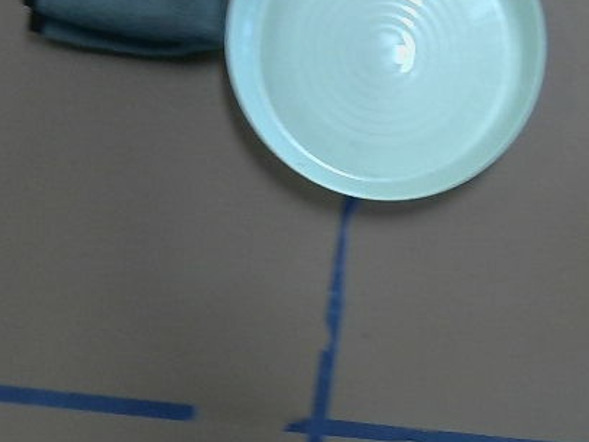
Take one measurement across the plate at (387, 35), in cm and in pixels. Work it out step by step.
Physical size ≈ 18.9 cm
Edges: (226, 55), (544, 55)
Size in pixels = 544 − 226 = 318 px
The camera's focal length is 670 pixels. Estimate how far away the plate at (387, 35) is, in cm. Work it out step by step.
Depth = focal length × physical size ÷ size in pixels = 670 × 18.9 ÷ 318 = 39.8 cm
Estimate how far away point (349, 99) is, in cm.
40.6
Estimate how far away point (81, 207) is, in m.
0.392
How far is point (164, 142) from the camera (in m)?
0.397
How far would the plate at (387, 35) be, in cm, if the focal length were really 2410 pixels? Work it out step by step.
Depth = focal length × physical size ÷ size in pixels = 2410 × 18.9 ÷ 318 = 143.2 cm
